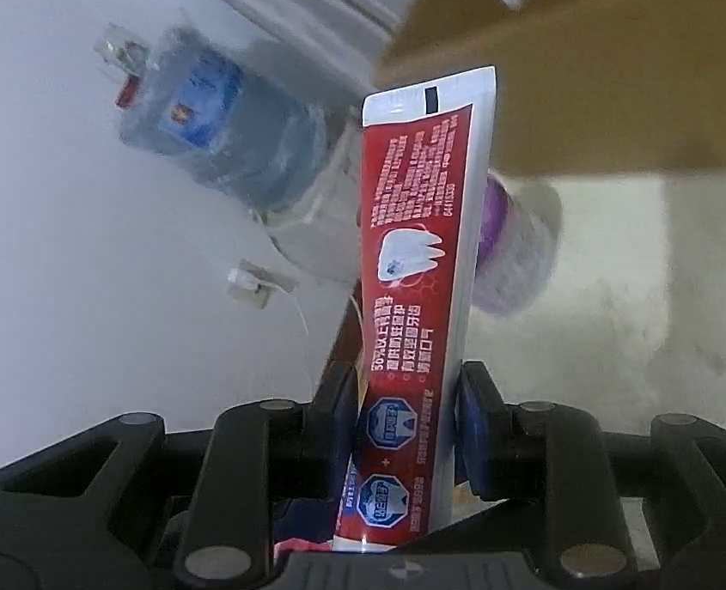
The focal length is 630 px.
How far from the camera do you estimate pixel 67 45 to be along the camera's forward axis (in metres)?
1.134

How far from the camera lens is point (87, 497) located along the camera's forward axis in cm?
7.0

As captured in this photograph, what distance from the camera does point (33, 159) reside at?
1.152 metres

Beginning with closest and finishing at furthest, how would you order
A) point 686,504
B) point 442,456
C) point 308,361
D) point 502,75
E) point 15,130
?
point 686,504, point 442,456, point 502,75, point 15,130, point 308,361

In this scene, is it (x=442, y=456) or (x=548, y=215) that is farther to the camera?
(x=548, y=215)

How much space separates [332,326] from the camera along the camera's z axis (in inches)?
62.23

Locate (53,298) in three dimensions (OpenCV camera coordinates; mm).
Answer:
(-638, 19, 1226)

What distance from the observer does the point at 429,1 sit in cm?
35.1

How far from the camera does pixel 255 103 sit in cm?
116.9

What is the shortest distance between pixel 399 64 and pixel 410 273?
0.198m

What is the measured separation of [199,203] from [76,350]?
41.5cm

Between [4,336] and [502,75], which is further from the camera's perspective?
[4,336]

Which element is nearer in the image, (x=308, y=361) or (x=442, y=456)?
(x=442, y=456)

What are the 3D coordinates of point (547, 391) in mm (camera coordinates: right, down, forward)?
(88, 47, 300)

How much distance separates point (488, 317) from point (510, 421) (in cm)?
26.2

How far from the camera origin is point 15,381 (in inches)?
47.41

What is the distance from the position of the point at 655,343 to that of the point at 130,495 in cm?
24.0

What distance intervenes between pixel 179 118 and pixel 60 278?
1.393 ft

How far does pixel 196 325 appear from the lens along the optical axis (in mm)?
1397

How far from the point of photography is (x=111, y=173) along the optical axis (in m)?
1.238

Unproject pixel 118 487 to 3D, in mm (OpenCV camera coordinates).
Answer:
(-30, 24, 73)

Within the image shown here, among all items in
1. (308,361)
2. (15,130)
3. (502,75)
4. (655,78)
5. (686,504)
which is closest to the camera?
(686,504)
